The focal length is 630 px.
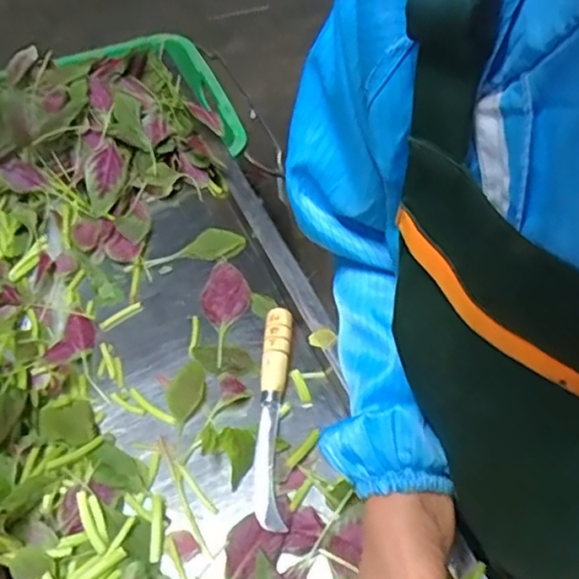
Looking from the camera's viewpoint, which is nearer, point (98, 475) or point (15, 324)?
point (98, 475)

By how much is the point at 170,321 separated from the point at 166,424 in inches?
4.41

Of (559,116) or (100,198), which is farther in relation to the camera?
(100,198)

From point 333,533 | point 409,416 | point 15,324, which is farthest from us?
point 15,324

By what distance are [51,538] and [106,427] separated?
4.46 inches

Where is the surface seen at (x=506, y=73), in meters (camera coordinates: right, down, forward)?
(0.081, -0.080, 0.230)

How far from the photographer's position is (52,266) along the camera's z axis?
68.5 cm

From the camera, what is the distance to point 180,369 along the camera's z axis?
612mm

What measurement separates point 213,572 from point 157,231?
0.377 m

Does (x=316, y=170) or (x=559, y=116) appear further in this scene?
(x=316, y=170)

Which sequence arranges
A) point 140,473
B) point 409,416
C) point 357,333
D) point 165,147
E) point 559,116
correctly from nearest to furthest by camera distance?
1. point 559,116
2. point 409,416
3. point 357,333
4. point 140,473
5. point 165,147

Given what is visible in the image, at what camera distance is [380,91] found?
28.4 cm

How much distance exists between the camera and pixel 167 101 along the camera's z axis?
2.481 feet

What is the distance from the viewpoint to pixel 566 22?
202mm

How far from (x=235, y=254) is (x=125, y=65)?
28.4 centimetres

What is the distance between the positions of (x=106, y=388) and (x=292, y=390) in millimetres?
177

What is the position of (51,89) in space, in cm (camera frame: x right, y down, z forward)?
(-27.5, -23.3, 74.3)

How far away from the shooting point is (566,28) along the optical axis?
0.202 metres

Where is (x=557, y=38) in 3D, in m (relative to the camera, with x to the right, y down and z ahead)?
(0.090, -0.084, 0.207)

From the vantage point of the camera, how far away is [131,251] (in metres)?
0.701

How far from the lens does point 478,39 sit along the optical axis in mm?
223

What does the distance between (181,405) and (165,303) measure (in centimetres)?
12.0

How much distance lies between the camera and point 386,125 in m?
0.295
